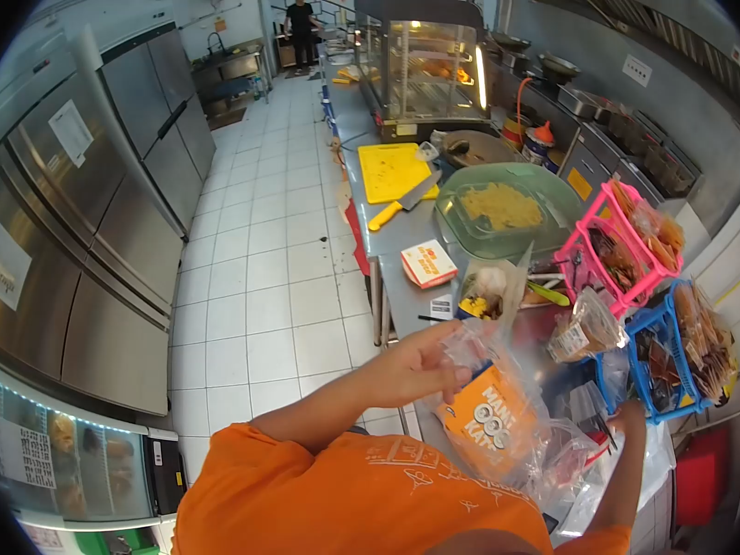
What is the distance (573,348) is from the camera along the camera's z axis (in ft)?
1.747

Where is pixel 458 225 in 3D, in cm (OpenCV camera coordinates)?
(26.8, -15.7, 81.9)

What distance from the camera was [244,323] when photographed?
163.5 cm

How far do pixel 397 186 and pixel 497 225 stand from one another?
353 millimetres

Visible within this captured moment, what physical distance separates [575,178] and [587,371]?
1695mm

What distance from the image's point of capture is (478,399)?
524 millimetres

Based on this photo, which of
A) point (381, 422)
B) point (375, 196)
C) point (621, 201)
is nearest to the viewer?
point (621, 201)

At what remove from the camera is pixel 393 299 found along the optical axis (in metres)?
0.725

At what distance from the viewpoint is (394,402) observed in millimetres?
233

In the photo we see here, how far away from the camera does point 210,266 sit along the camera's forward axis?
6.215 ft

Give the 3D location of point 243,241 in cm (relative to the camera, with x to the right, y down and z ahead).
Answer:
(-95.4, -26.9, 199.0)

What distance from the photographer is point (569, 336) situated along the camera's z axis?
0.542m

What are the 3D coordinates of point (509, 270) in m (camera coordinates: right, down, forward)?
(0.364, -0.019, 0.679)

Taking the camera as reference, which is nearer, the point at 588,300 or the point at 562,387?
the point at 588,300

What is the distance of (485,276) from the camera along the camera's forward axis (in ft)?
2.190

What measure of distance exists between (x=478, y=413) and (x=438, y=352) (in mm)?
370

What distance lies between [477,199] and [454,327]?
2.302 ft

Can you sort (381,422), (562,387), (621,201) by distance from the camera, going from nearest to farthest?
1. (621,201)
2. (562,387)
3. (381,422)

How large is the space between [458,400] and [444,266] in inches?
12.94

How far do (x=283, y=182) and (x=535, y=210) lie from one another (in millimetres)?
2098

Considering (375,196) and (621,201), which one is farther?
(375,196)

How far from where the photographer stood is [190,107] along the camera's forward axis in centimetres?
184.4

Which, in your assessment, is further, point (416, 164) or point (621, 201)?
point (416, 164)
